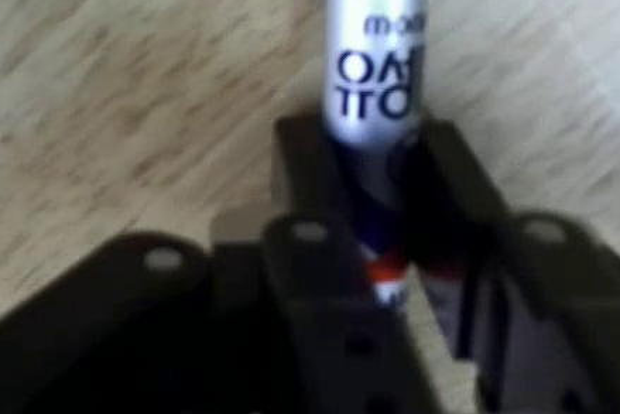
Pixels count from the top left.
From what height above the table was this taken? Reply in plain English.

It's 16.3 centimeters up.

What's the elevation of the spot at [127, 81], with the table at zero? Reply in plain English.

Its height is 0.0 centimeters.

